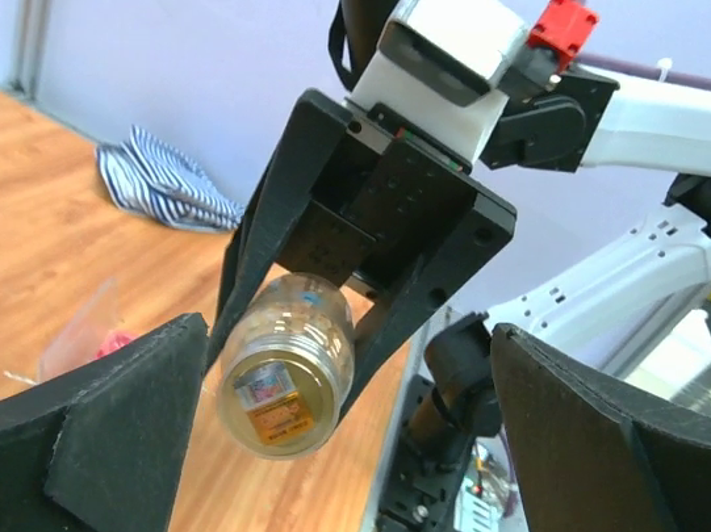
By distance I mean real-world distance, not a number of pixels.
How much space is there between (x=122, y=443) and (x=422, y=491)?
42.2cm

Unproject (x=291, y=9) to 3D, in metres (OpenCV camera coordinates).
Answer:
(-0.087, -0.346, 0.687)

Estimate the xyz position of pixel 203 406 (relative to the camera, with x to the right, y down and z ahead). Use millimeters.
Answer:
(-135, 124, 450)

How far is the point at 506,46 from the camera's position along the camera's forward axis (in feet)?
0.544

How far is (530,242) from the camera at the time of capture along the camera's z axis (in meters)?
0.738

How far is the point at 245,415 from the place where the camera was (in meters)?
0.161

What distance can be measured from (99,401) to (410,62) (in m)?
0.145

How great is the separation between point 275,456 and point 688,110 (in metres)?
0.325

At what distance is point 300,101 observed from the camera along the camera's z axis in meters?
0.189

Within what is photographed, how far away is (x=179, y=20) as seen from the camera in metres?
0.727

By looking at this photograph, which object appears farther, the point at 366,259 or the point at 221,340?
the point at 366,259

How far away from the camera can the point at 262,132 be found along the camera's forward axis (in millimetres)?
765

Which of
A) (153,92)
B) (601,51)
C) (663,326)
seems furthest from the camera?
(153,92)

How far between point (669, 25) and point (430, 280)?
58.0cm

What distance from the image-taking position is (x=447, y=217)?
0.219 meters

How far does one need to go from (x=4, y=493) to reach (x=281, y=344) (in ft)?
0.329

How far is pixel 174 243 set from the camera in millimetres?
624

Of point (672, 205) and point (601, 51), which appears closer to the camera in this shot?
point (672, 205)

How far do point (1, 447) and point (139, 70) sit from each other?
82.7cm

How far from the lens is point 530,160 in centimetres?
28.9

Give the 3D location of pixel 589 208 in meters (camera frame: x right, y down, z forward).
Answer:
(0.318, -0.079, 0.699)

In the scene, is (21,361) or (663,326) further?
(663,326)

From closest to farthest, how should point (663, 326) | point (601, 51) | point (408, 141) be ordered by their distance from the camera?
point (408, 141) < point (601, 51) < point (663, 326)
